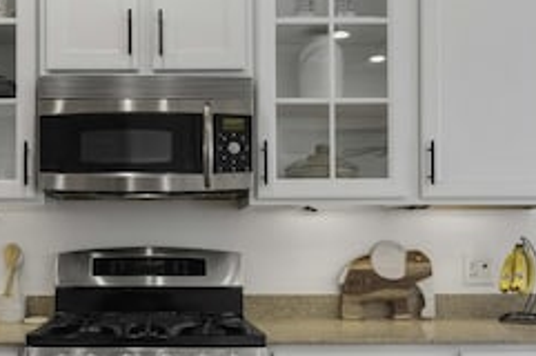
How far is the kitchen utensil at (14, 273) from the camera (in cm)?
309.8
